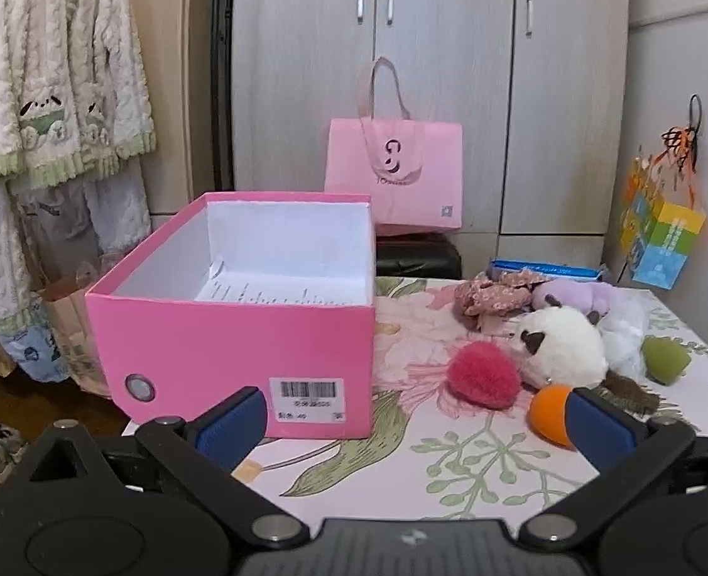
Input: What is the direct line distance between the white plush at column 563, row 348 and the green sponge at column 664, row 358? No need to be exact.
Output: About 12cm
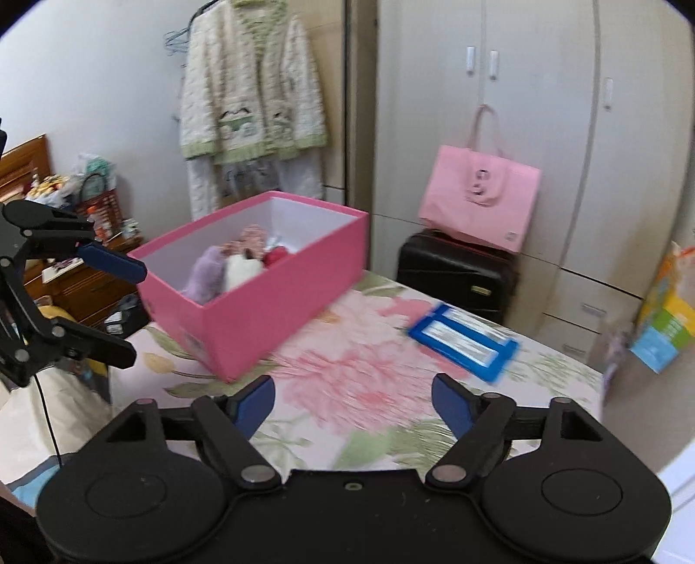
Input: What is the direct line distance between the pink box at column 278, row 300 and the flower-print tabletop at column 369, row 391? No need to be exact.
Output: About 14cm
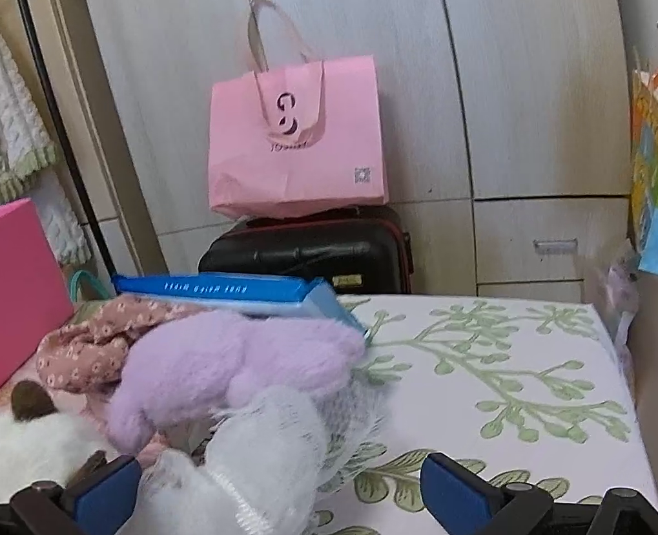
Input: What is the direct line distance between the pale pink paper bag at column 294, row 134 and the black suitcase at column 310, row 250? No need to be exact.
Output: About 20cm
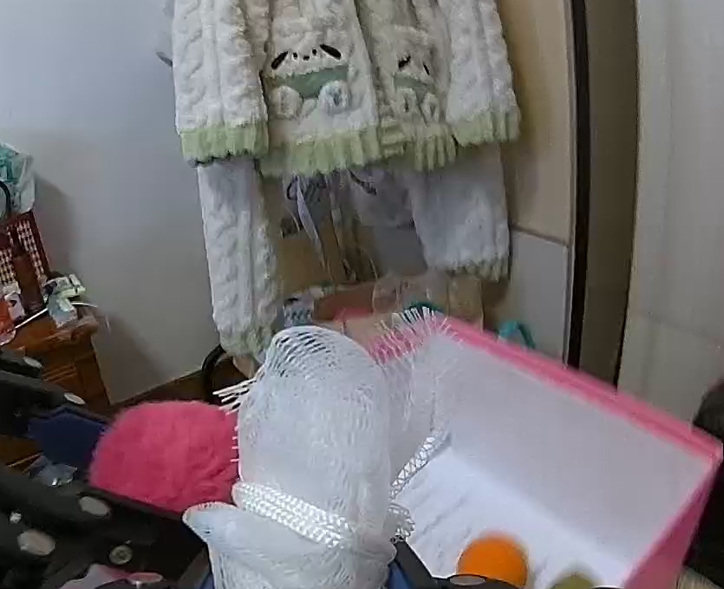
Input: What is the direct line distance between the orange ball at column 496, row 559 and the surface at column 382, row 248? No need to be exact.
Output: About 124cm
